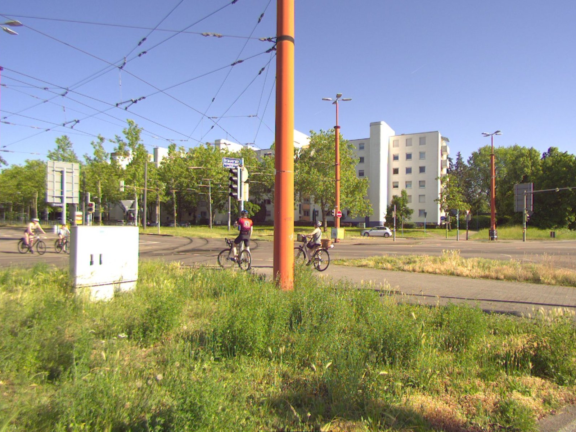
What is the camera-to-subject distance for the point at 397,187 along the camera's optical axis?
7200cm

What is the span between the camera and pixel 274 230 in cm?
762

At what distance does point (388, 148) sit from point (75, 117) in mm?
66240

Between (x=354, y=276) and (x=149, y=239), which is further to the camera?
(x=149, y=239)

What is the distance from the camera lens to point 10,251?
19.3m

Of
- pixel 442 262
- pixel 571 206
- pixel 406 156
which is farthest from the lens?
pixel 406 156

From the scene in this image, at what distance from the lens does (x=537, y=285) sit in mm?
8530

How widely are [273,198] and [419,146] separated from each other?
2715 inches

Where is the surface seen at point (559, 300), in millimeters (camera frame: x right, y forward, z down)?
(5387, 6785, 1600)

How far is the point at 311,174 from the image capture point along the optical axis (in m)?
52.7

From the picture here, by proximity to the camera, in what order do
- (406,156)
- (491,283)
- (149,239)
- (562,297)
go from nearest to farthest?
1. (562,297)
2. (491,283)
3. (149,239)
4. (406,156)

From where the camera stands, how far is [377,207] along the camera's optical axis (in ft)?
229

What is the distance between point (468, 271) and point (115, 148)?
44136mm

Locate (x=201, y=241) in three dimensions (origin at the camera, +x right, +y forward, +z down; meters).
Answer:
(-6.96, 29.10, 1.99)

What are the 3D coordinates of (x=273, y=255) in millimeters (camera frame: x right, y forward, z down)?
(-294, 7608, 808)

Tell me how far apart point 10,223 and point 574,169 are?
9821 centimetres

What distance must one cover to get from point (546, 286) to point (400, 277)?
345cm

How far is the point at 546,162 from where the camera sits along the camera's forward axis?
61.0 metres

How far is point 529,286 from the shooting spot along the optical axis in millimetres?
8215

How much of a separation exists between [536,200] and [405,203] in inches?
874

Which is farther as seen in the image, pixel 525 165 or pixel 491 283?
pixel 525 165

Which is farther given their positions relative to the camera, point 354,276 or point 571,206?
point 571,206

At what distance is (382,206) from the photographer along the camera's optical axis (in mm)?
70429
